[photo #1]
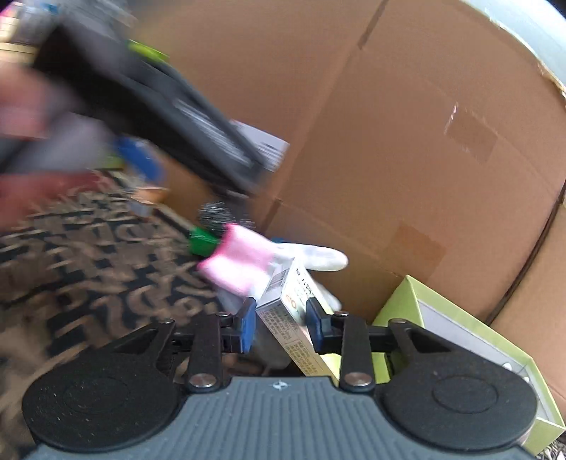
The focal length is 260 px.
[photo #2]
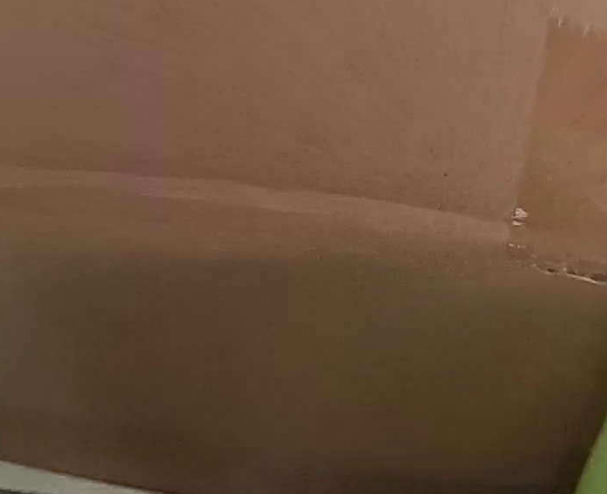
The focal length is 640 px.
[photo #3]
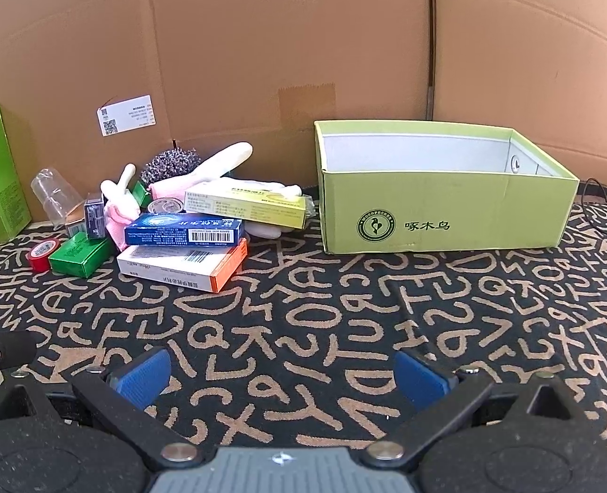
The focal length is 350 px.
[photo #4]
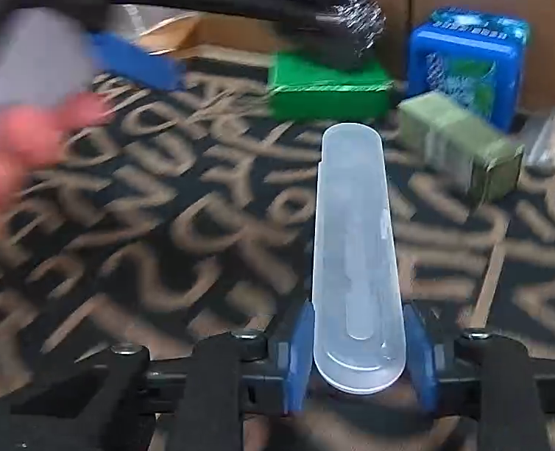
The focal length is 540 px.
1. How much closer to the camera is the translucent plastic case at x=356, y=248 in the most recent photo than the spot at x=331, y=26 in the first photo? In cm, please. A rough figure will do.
9 cm
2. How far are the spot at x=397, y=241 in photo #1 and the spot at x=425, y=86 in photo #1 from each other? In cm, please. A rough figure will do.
18 cm
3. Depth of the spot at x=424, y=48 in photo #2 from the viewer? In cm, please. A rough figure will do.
17 cm
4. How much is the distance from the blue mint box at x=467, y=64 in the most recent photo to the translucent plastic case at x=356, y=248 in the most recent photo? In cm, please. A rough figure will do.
14 cm
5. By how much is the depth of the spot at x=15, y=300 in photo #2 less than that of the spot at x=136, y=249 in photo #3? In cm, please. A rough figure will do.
11 cm
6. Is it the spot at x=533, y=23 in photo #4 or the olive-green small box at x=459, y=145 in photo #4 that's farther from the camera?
the spot at x=533, y=23 in photo #4
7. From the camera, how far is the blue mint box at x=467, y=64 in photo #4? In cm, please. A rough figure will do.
24 cm
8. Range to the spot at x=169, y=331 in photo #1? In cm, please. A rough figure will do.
8 cm
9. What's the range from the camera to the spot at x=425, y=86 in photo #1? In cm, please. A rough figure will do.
22 cm
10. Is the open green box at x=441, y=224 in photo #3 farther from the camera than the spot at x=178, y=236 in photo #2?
yes
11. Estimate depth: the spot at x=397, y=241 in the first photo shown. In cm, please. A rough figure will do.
27 cm
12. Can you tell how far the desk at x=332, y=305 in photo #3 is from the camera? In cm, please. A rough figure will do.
28 cm
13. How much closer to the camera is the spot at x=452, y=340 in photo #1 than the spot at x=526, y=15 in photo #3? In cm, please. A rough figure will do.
9 cm
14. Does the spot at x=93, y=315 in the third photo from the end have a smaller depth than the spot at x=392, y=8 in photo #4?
yes
